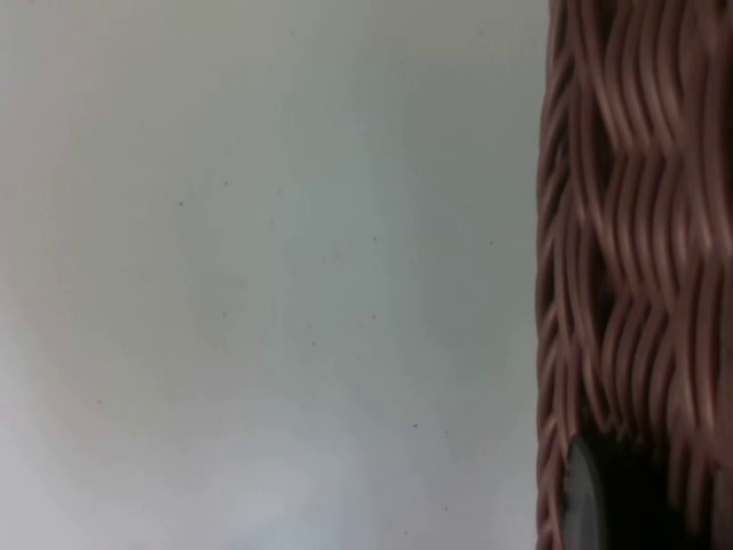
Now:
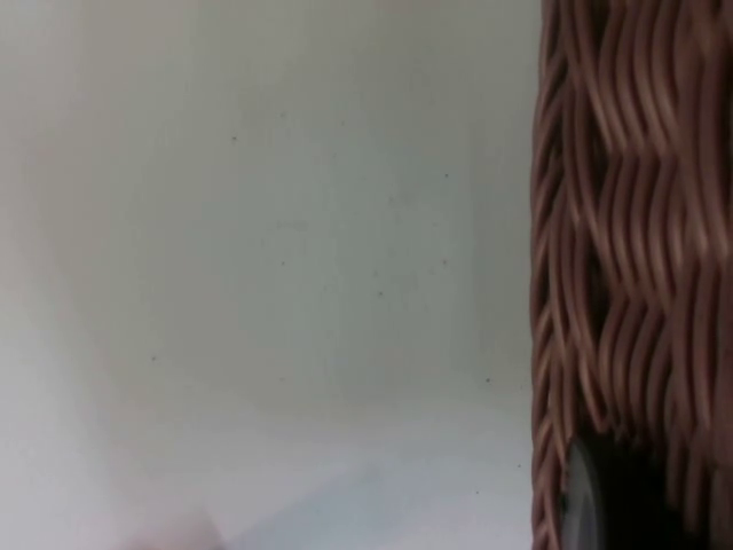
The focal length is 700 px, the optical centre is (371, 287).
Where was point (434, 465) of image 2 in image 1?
[364, 509]
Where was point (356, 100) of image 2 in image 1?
[292, 173]
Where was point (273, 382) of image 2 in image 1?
[211, 428]
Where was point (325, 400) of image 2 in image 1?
[260, 445]
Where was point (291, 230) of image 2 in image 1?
[231, 288]
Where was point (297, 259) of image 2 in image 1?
[236, 314]
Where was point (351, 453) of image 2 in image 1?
[284, 496]
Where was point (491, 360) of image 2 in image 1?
[417, 409]
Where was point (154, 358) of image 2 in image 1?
[98, 404]
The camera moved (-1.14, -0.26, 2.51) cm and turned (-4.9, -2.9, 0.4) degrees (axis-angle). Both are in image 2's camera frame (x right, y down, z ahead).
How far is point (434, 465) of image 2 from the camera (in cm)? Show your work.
Same point in image 1: (364, 509)
Lens distortion: small
Without the rotation = (364, 509) rotated by (4.9, 2.9, -0.4) degrees = (401, 445)
Shift in x = 401 - 434 = -33 px
Pixels from centre = 401 - 371 = 30 px
Depth = (focal length * move right - pixels from centre * move ahead) / shift = (700 * (-1.14) - 30 * 2.51) / (-33) = (-798 - 75.3) / (-33) = -873.3 / (-33) = 26.5 cm
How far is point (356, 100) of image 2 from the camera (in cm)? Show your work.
Same point in image 1: (292, 173)
Lens distortion: small
Without the rotation = (292, 173) rotated by (4.9, 2.9, -0.4) degrees = (326, 112)
Shift in x = 326 - 356 = -30 px
Pixels from centre = 326 - 371 = -45 px
Depth = (focal length * move right - pixels from centre * move ahead) / shift = (700 * (-1.14) - (-45) * 2.51) / (-30) = (-798 - (-112.95)) / (-30) = -685.05 / (-30) = 22.8 cm
